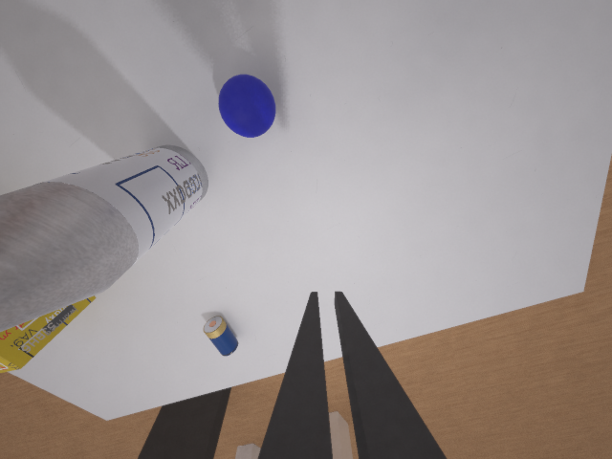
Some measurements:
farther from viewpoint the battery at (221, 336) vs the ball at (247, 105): the battery
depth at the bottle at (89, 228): 0.096 m
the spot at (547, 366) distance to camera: 1.467 m
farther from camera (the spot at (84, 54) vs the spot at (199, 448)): the spot at (199, 448)
